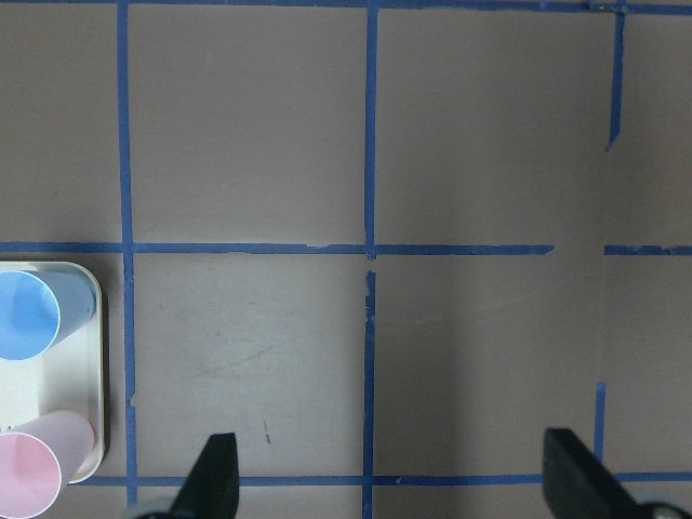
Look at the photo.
- Point (x=105, y=57) is how far from the camera in millimeters?
- 482 mm
- Find the depth of point (x=380, y=323). Give it in millimeters.
- 508 mm
- Say how far point (x=79, y=466) is from point (x=29, y=467). Give it in millimeters.
- 49 mm
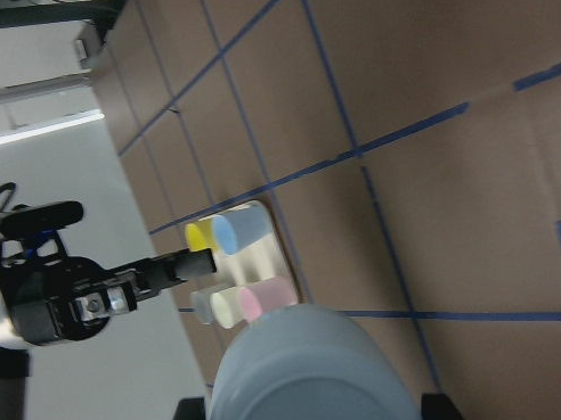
- Point (x=421, y=70) is how far from the camera in millimeters?
- 591 mm
- Find the depth of point (x=276, y=173). Give it in millimeters.
- 889 mm
- Say how far point (x=276, y=173) is from point (x=421, y=70). Give it in millimeters.
- 351 mm
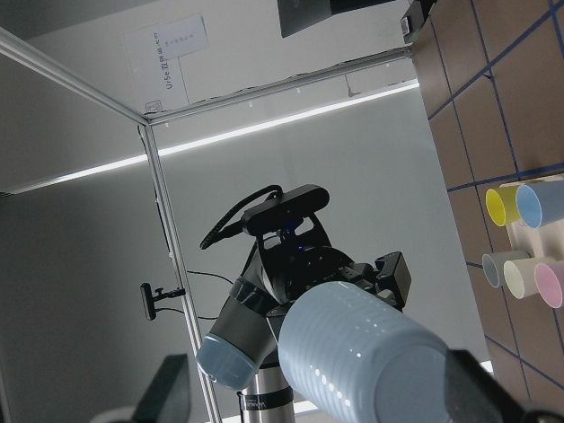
- Point (x=163, y=86) is how far from the camera in millimeters?
- 2702 mm
- Find the depth of point (x=343, y=66). Give it in millimeters.
- 1376 mm
- Say how far point (x=264, y=241) is from point (x=163, y=86). Give it in millimeters.
- 2481 mm
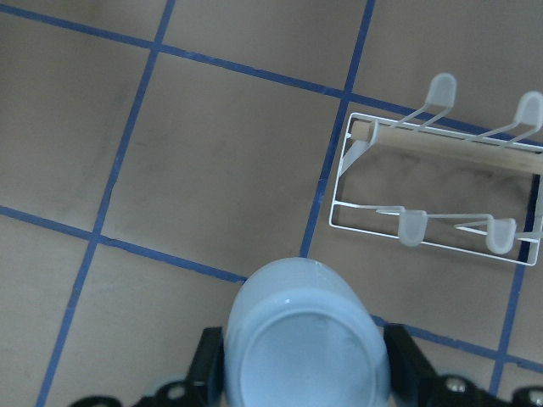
- Point (x=33, y=248) is how far from the camera in millimeters?
- 462 mm
- Find the depth of point (x=83, y=194). Give it in millimeters.
- 465 mm
- Say how far point (x=274, y=136) is from point (x=352, y=394). Give it in millimeters.
- 356 mm
